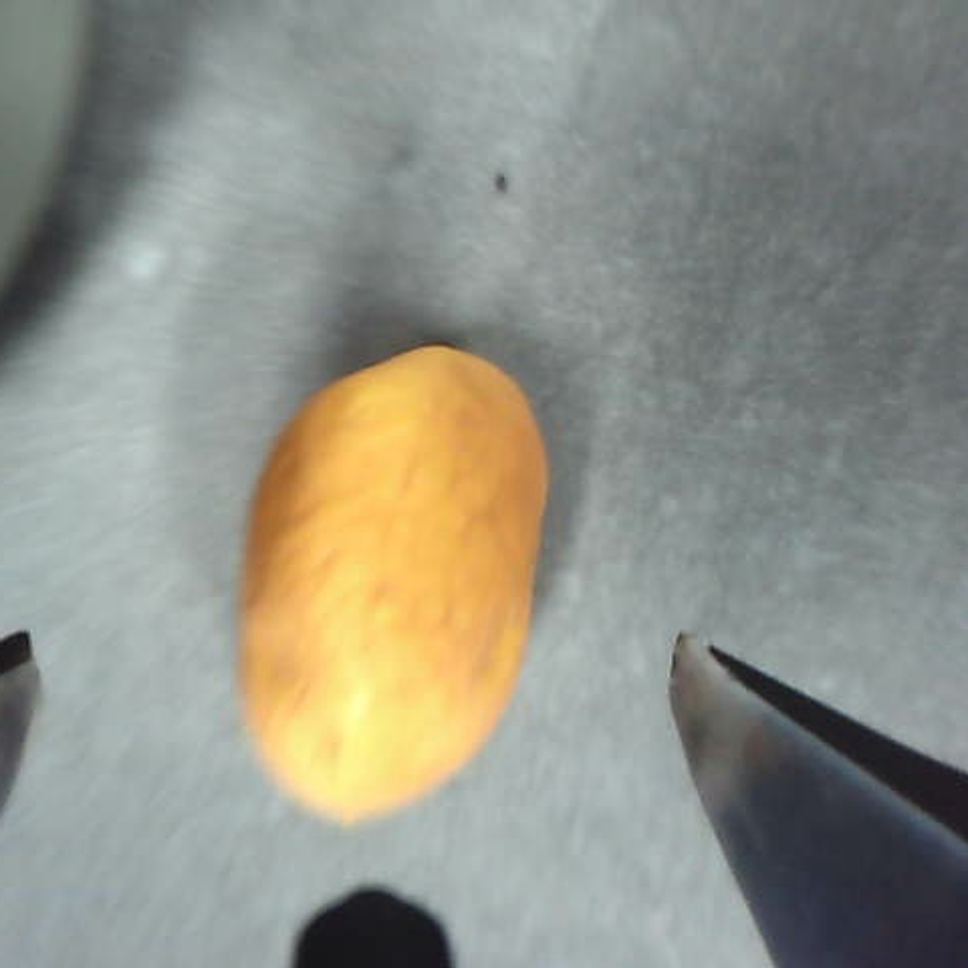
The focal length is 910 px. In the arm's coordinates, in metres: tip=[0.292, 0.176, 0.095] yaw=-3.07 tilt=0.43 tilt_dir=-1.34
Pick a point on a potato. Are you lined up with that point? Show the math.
Potato: at (392, 575)
Going straight down, the gripper lands at: (365, 640)
Error right in the picture ≈ 0.004 m
Error up in the picture ≈ 0.011 m
Picture right, in the arm's axes = (cos(yaw), sin(yaw)) = (cos(-3.07), sin(-3.07)) = (-0.997, -0.072)
Picture up, in the arm's axes = (-sin(yaw), cos(yaw)) = (0.072, -0.997)
Move = error right * picture right + error up * picture up = 0.004 * (-0.997, -0.072) + 0.011 * (0.072, -0.997) = (-0.003, -0.011) m
Target = tip + move = (0.292, 0.176) + (-0.003, -0.011) = (0.289, 0.165) m
Distance to move = sqrt((-0.003)^2 + (-0.011)^2) = 0.011 m
Lined up (within 0.02 m)? 0.011 < 0.02, so yes
